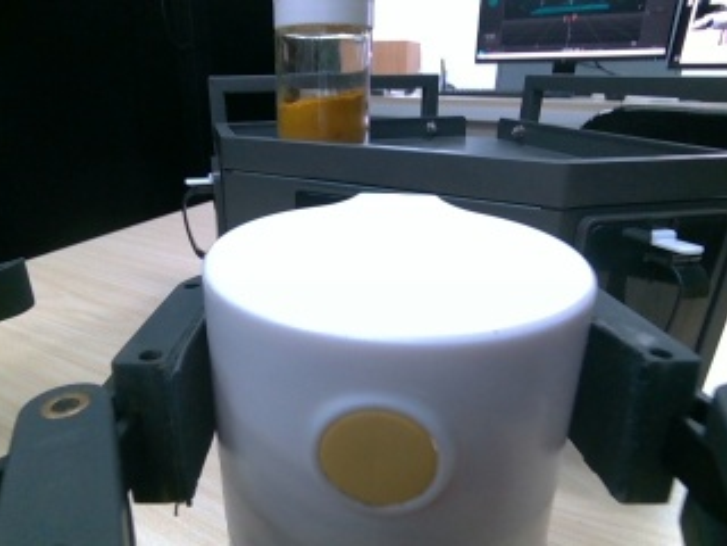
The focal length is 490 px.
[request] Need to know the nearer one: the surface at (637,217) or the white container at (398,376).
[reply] The nearer one is the white container at (398,376).
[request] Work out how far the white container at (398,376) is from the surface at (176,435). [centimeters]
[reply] Just about 3.6 cm.
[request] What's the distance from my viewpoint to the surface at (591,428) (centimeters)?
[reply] Approximately 8.3 cm.
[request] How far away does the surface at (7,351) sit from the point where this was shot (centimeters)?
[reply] Estimated at 34.2 cm.
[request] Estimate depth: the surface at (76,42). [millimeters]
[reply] It's 1284 mm away.
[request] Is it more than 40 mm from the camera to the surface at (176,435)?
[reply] yes
